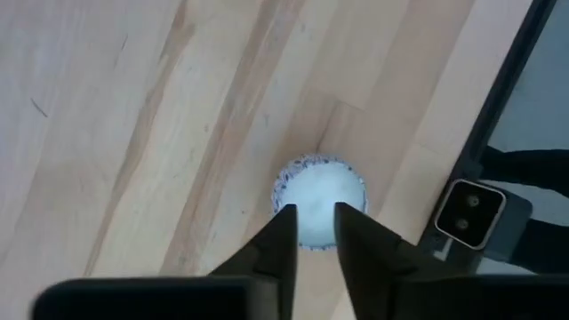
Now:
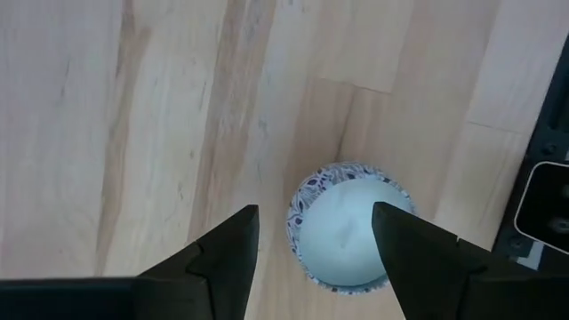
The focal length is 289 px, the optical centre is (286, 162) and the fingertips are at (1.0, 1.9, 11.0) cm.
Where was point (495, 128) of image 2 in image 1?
[432, 151]
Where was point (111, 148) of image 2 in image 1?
[144, 110]
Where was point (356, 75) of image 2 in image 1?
[340, 91]
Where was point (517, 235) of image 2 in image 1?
[437, 232]
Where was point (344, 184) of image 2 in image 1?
[320, 166]
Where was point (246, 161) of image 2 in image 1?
[248, 140]
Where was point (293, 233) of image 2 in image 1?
[277, 196]
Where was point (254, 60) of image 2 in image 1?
[268, 67]
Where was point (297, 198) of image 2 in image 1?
[284, 172]
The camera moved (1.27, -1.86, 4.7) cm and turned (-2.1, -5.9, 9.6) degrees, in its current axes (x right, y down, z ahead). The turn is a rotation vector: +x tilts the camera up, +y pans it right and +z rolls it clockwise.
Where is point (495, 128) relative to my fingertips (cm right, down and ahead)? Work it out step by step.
Match in image 1: (432, 151)
Lens distortion: small
Without the rotation = (432, 151) rotated by (2.1, 5.9, -9.6) degrees = (467, 111)
Disparity in x = 467 - 495 = -28 px
Pixels from centre = 467 - 286 = 181 px
Depth = (focal length * move right - pixels from centre * move ahead) / disparity = (289 * 1.27 - 181 * 4.7) / (-28) = (367.03 - 850.7) / (-28) = -483.67 / (-28) = 17.3 cm
Right of the camera ~ 12.7 cm
Down from the camera ~ -2.1 cm
Offset = (right, down, depth) - fingertips = (12.7, -2.1, 17.3) - (1.0, 1.9, 11.0) = (11.7, -4.0, 6.3) cm
Between the fingers? no
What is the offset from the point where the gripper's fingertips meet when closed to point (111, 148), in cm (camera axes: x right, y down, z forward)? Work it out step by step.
Match in image 1: (144, 110)
Lens distortion: small
Without the rotation = (144, 110) rotated by (2.1, 5.9, -9.6) degrees = (171, 123)
Disparity in x = 171 - 111 = 60 px
Pixels from centre = 171 - 286 = -115 px
Depth = (focal length * move right - pixels from centre * move ahead) / disparity = (289 * 1.27 - (-115) * 4.7) / 60 = (367.03 - (-540.5)) / 60 = 907.53 / 60 = 15.1 cm
Right of the camera ~ -9.3 cm
Down from the camera ~ -0.8 cm
Offset = (right, down, depth) - fingertips = (-9.3, -0.8, 15.1) - (1.0, 1.9, 11.0) = (-10.3, -2.7, 4.1) cm
Between the fingers? no
